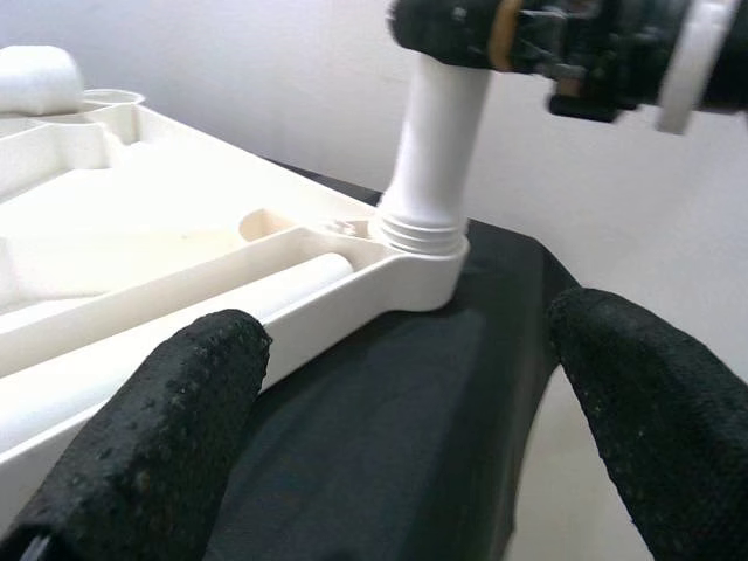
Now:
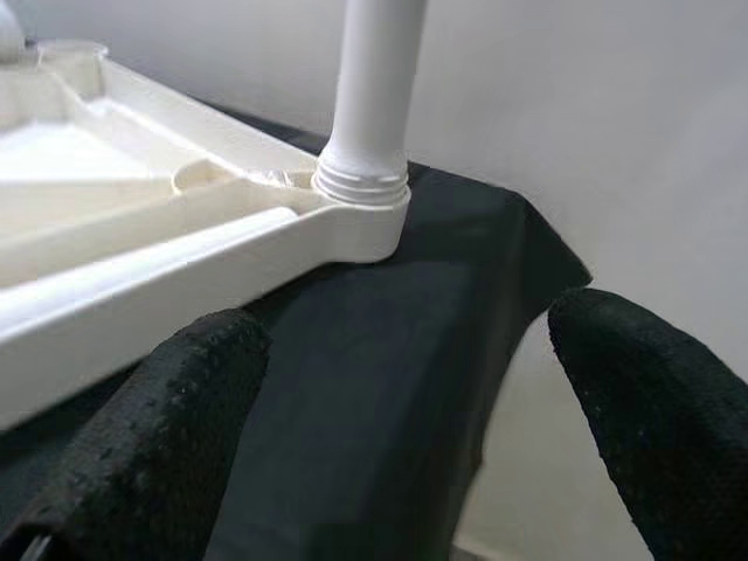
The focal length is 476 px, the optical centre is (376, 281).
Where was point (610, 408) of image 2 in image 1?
on the gripper
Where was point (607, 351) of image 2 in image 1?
on the gripper
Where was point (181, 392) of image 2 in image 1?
on the gripper
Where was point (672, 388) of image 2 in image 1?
on the gripper
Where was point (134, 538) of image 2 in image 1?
on the gripper
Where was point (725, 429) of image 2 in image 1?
on the gripper
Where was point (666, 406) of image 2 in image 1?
on the gripper
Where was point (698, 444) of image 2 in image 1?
on the gripper
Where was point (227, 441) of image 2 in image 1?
on the gripper
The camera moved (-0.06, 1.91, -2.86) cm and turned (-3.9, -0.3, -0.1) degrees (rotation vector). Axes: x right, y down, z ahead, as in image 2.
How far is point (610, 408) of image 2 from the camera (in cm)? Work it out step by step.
In image 1: it moves with the camera, so can't triangulate
Depth ≈ 8.0 cm
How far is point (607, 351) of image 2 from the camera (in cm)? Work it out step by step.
In image 1: it moves with the camera, so can't triangulate
Depth ≈ 8.1 cm
